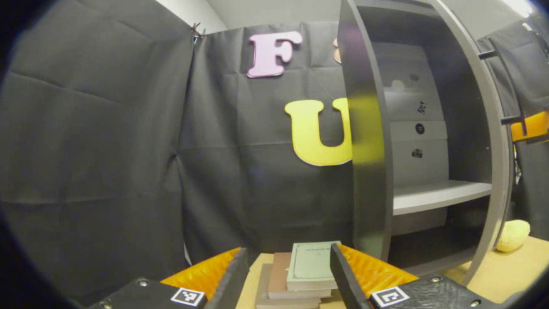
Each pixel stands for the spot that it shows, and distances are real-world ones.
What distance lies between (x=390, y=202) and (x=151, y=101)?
100.9cm

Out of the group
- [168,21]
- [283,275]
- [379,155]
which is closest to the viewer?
[379,155]

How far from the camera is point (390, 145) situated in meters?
0.35

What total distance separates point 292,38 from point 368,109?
878 millimetres

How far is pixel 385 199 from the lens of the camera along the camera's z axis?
1.167ft

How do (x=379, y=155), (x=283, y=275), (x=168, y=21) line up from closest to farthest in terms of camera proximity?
(x=379, y=155) < (x=283, y=275) < (x=168, y=21)

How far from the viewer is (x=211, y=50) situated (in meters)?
1.05

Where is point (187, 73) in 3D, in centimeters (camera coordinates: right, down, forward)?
(-51.8, -52.6, 101.3)

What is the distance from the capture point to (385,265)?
99 millimetres

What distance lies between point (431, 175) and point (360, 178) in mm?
326

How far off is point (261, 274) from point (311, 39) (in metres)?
1.34

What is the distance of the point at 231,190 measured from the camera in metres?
0.92

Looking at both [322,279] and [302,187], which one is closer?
[322,279]

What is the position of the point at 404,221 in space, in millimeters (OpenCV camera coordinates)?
(458, 279, 576)

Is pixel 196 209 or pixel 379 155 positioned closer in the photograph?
pixel 379 155

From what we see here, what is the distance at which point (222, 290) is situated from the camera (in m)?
0.09

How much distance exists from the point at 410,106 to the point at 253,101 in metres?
0.72

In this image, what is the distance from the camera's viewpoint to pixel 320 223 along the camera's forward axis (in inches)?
33.26

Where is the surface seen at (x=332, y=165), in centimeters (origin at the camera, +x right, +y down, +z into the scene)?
(25.6, 5.8, 85.6)

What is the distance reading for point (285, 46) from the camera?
100.3 cm

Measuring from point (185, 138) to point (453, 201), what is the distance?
1.09m

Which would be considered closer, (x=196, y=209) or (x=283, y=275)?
(x=283, y=275)

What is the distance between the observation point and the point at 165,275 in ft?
2.12
